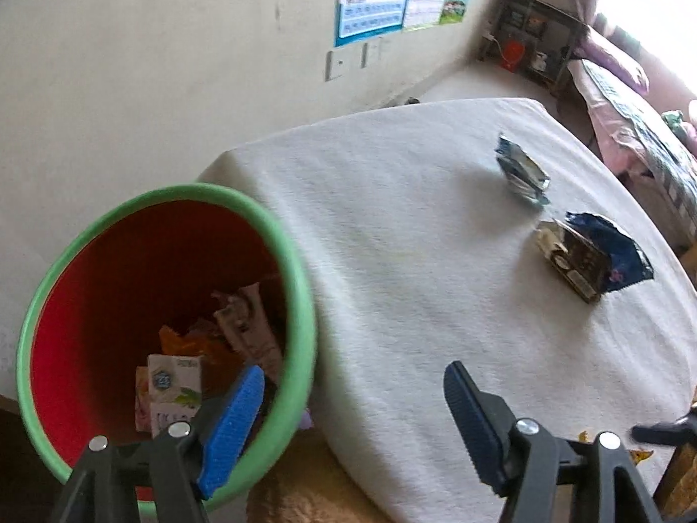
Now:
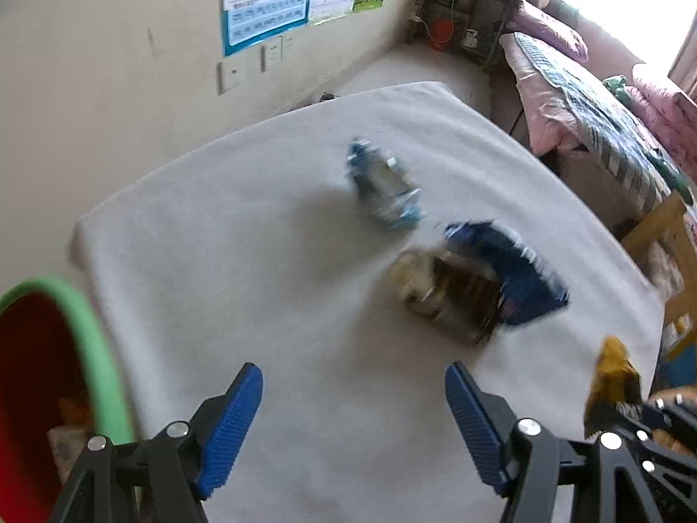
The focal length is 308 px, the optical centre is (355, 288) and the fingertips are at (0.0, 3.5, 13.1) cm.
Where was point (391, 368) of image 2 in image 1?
[539, 309]
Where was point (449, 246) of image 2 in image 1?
[571, 226]
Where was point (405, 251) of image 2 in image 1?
[540, 225]
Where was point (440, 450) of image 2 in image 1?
[572, 379]
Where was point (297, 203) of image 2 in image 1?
[455, 173]
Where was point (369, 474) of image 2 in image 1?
[528, 391]
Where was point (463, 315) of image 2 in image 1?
[584, 275]
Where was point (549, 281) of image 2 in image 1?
[642, 258]
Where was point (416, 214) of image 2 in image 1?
[544, 199]
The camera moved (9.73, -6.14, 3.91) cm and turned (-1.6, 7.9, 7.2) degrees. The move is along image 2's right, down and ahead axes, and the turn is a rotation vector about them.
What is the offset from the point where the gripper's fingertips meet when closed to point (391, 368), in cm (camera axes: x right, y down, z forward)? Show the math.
Same point in image 1: (539, 309)
Lens distortion: too large to triangulate
Depth by eye ≈ 20.2 cm
Right of the camera ≈ 2.5 cm
Down from the camera ≈ 5.4 cm
Offset = (right, down, depth) − fingertips = (2.5, 5.4, 20.2) − (0.0, 3.5, 13.1) = (2.5, 1.9, 7.1) cm
Would the fingertips close on that exact spot? no
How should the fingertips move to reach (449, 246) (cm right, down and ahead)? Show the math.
Same point in image 1: (571, 226)
Lens distortion: too large to triangulate
Depth by eye ≈ 25.0 cm
Right of the camera ≈ 7.9 cm
Down from the camera ≈ -3.5 cm
Offset = (right, down, depth) − fingertips = (7.9, -3.5, 25.0) − (0.0, 3.5, 13.1) = (7.9, -7.0, 11.9) cm
Would the fingertips close on that exact spot? no
